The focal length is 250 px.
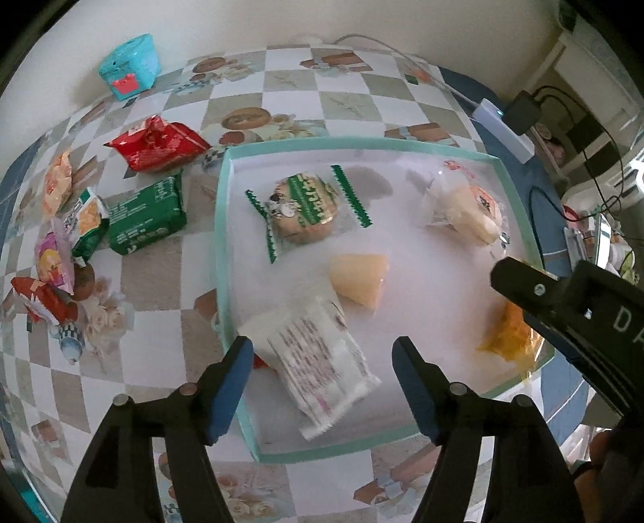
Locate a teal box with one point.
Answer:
[129, 66]

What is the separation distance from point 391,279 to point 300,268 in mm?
71

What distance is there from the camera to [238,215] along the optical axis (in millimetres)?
184

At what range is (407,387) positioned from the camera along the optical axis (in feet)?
0.29

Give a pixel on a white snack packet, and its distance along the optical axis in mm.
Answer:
[318, 362], 145 mm

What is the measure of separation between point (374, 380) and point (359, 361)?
0.062 ft

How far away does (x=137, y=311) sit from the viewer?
162mm

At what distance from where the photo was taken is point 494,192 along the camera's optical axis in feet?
0.73

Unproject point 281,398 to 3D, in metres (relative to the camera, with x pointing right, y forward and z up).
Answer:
(-0.028, 0.159, -0.086)

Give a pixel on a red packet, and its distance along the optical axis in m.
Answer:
[159, 143], 0.147 m

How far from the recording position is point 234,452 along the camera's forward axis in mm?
146

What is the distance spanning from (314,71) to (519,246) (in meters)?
0.34

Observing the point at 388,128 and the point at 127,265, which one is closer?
the point at 127,265

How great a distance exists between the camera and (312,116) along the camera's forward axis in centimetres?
22.5

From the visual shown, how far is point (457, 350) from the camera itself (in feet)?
0.59

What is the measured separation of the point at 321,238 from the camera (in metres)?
0.19

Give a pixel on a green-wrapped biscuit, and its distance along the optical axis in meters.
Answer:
[304,213], 0.171 meters

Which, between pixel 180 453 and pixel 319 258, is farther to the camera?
pixel 319 258

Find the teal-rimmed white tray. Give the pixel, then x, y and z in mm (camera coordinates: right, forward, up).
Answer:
(219,225), at (-70, 159, 35)

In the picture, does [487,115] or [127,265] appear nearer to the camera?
[127,265]

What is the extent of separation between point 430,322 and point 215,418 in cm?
17.1

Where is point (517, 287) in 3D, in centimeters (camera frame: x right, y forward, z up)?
(8.8, 8.5, -0.5)

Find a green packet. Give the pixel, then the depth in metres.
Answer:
(147, 217), 0.157 metres
